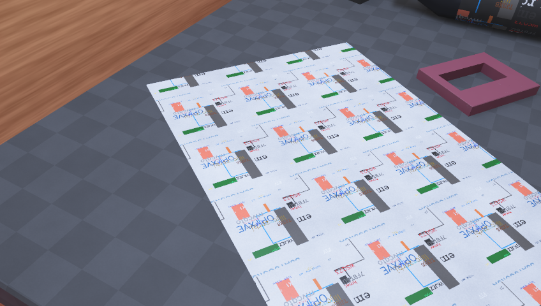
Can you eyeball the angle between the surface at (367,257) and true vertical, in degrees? 90 degrees
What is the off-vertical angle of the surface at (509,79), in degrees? 89 degrees
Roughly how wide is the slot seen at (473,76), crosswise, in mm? 28 mm
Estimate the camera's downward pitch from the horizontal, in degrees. 41 degrees
